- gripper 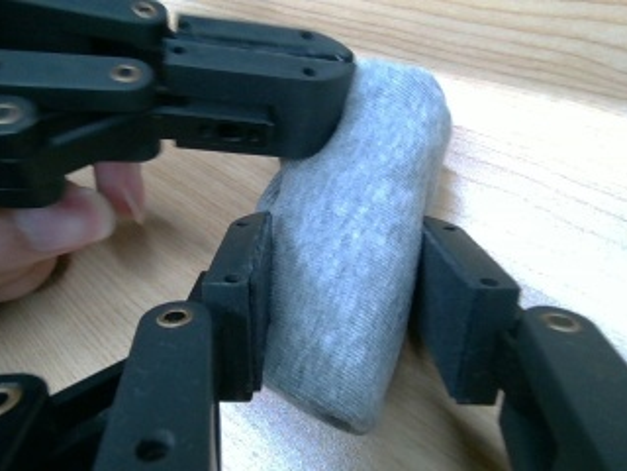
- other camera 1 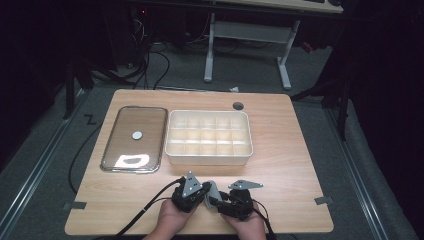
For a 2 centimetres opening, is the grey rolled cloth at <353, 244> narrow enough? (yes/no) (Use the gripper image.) No
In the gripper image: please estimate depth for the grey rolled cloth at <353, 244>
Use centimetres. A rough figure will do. 8
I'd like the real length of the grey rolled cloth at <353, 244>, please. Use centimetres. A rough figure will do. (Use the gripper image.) 7
